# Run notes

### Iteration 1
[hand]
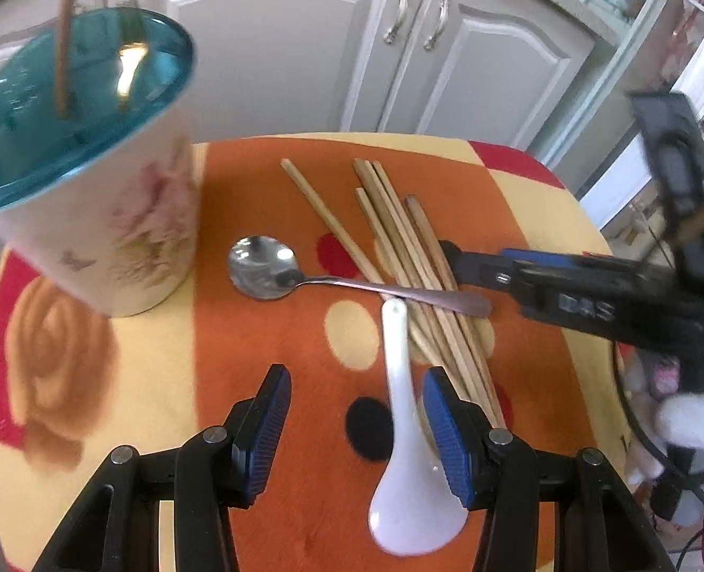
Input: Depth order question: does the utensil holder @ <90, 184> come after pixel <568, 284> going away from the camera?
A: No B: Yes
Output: A: No
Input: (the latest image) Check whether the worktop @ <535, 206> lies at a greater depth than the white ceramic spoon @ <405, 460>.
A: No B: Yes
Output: B: Yes
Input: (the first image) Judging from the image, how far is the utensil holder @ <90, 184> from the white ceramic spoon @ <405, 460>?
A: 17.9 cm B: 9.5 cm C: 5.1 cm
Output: A: 17.9 cm

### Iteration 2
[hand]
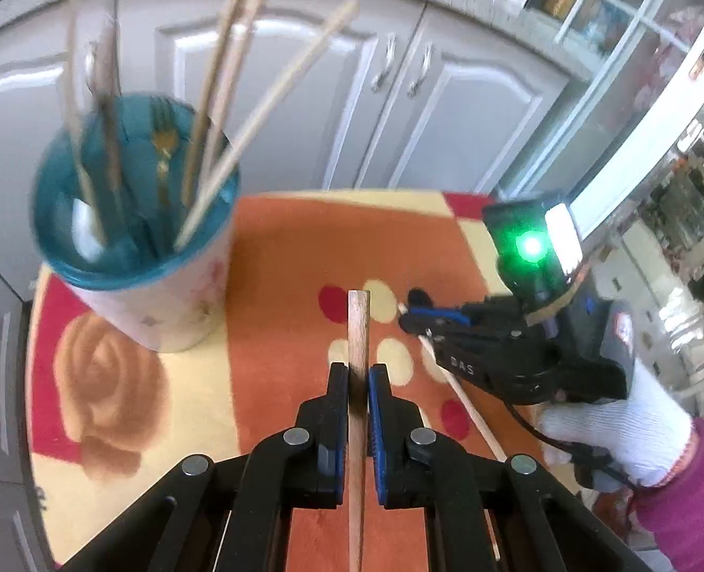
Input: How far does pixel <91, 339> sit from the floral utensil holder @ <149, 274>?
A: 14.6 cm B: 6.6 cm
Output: A: 14.6 cm
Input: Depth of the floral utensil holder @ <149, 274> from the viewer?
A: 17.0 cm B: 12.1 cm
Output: B: 12.1 cm
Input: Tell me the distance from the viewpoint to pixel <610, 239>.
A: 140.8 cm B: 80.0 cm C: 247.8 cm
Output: A: 140.8 cm
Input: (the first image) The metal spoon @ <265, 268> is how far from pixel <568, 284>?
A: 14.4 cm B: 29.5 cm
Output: A: 14.4 cm
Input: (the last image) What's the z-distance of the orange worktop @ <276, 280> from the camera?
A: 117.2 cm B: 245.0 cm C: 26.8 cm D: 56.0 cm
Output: C: 26.8 cm
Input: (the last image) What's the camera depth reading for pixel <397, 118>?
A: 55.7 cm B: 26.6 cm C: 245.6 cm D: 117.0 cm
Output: A: 55.7 cm
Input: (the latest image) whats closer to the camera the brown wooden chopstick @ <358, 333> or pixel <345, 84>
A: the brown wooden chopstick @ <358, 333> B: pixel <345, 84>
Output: A: the brown wooden chopstick @ <358, 333>
